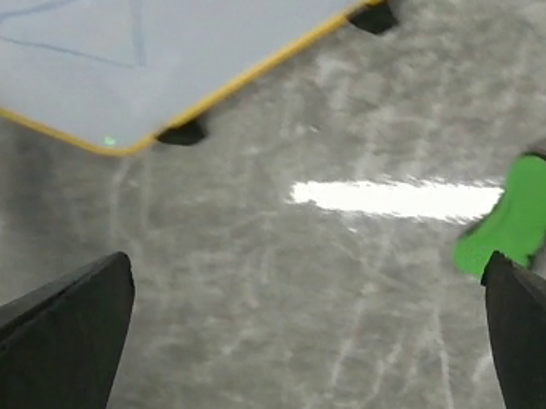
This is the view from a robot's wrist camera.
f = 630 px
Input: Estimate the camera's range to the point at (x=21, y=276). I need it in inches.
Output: Looks like 22.4 inches.
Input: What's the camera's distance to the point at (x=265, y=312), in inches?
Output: Maybe 16.9 inches.
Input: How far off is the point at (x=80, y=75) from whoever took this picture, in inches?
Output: 13.6 inches from the camera.
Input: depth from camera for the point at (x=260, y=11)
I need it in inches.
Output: 12.1 inches, roughly.
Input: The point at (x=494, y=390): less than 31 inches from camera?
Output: Yep.
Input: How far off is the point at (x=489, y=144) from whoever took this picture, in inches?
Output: The camera is 12.3 inches from the point at (x=489, y=144).
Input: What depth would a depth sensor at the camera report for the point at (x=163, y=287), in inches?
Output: It's roughly 18.7 inches from the lens.
